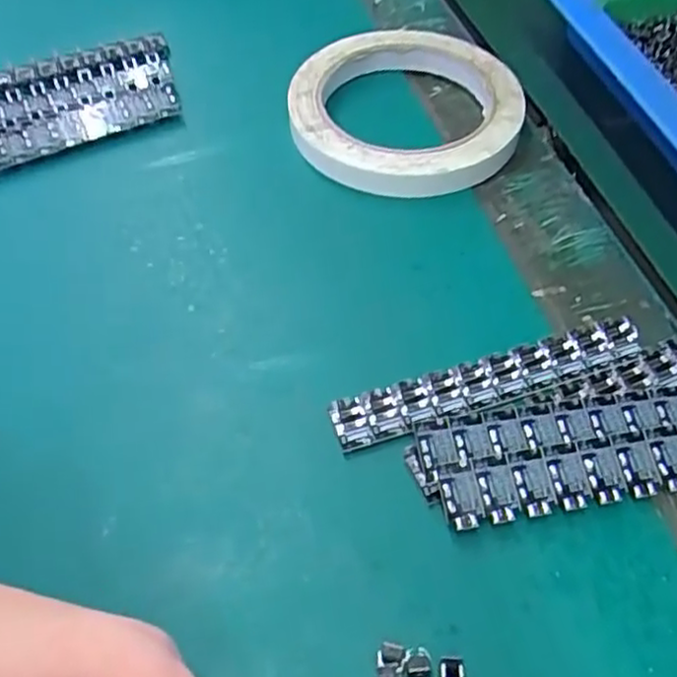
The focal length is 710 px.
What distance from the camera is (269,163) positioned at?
312 millimetres

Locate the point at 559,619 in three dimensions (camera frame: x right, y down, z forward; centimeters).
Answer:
(6.1, 7.7, 19.4)

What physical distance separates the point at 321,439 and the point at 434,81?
0.201m

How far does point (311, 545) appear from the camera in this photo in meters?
0.209

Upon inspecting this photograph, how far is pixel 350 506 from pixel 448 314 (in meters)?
0.080

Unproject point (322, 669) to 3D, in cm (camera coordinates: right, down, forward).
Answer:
(-0.4, 8.8, 18.8)

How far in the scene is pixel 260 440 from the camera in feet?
0.751

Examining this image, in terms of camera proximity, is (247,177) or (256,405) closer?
(256,405)

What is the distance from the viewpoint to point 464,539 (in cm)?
20.7

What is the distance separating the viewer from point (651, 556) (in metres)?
0.203

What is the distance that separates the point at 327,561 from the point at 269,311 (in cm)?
9.5

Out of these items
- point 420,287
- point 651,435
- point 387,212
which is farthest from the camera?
point 387,212

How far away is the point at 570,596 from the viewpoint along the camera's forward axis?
0.649 feet

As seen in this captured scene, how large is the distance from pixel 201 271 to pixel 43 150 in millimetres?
99

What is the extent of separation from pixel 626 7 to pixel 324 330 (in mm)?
243

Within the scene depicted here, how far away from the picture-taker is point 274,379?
0.241m

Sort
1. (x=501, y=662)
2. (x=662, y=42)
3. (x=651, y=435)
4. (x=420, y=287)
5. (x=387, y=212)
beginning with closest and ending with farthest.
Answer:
(x=501, y=662)
(x=651, y=435)
(x=420, y=287)
(x=387, y=212)
(x=662, y=42)

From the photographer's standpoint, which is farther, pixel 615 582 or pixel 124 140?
pixel 124 140

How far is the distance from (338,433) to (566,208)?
5.56 inches

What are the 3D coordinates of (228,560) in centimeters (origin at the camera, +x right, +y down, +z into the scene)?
(-3.2, 6.5, 20.7)

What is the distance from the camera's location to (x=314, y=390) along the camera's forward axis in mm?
238

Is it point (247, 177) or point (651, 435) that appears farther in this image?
point (247, 177)

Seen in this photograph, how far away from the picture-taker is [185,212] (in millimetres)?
287
